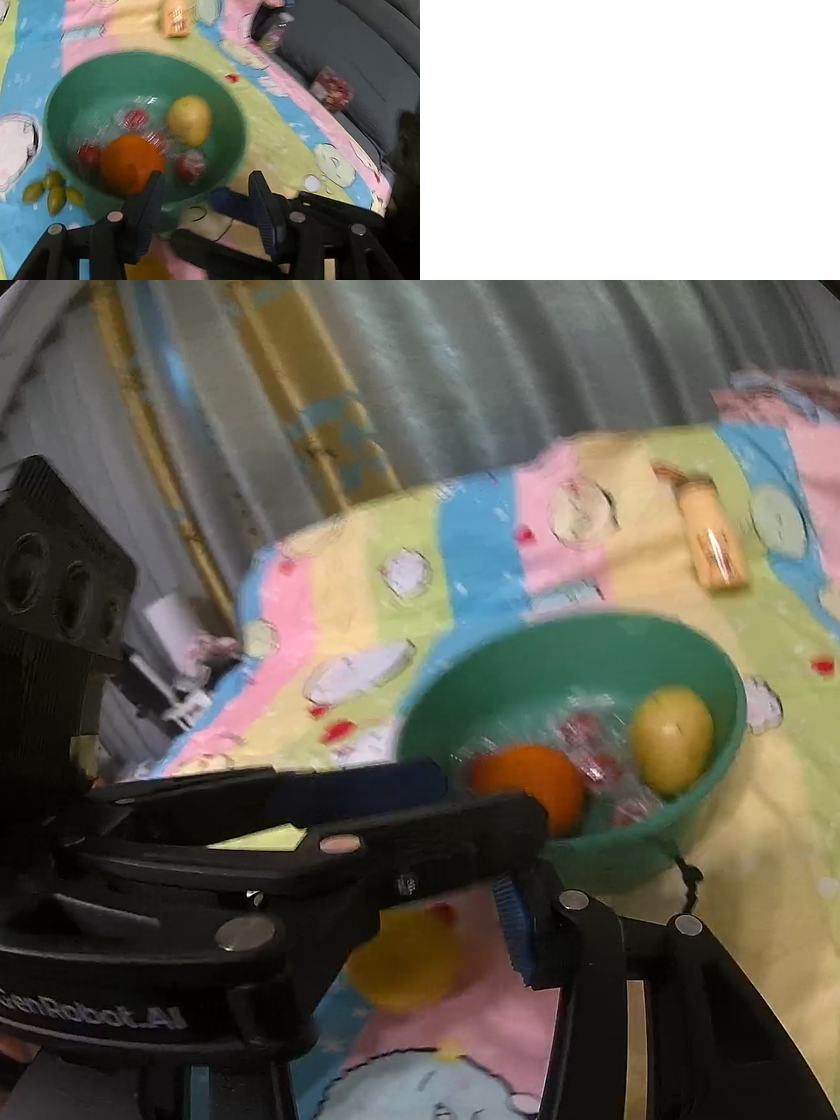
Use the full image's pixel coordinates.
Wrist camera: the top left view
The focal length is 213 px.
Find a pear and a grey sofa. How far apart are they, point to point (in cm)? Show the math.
Pear: pixel (189, 120), depth ≈ 24.7 cm
Grey sofa: pixel (365, 51), depth ≈ 58.1 cm
Gap in the image plane ≈ 62.8 cm
Depth gap = 58.1 - 24.7 = 33.4 cm
Straight-line distance = √(gap in the image plane² + depth gap²) = √(62.8² + 33.4²) = 71.1 cm
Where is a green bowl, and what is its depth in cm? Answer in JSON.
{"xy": [70, 90], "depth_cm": 19.3}
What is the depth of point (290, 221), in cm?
7.5
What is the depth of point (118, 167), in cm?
17.3
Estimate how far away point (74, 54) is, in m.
0.319
